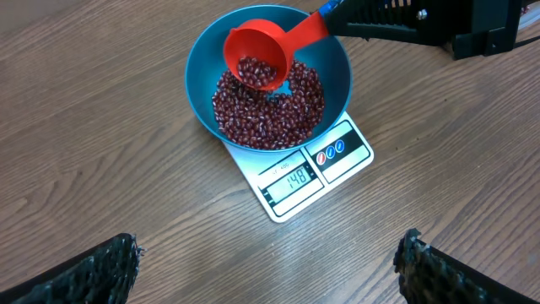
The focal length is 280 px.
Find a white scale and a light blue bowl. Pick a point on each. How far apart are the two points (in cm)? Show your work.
White scale: pixel (291, 177), depth ≈ 33.1 cm
Light blue bowl: pixel (323, 55), depth ≈ 31.6 cm
Offset across the image ≈ 14.7 cm
Depth offset = 33.1 − 31.6 = 1.5 cm
Straight-line distance = √(offset across the image² + depth offset²) = √(14.7² + 1.5²) = 14.8 cm
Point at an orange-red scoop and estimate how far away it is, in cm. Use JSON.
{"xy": [259, 40], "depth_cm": 23.8}
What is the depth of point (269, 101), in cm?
32.3
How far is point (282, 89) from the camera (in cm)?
33.7
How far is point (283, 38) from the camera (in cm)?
22.8
